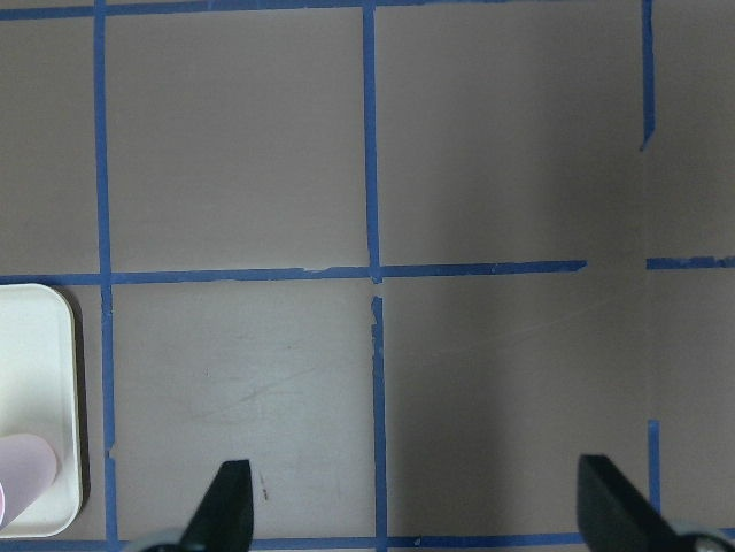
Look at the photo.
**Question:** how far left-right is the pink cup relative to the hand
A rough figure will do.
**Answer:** left 300 mm

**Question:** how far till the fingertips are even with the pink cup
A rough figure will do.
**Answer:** around 266 mm

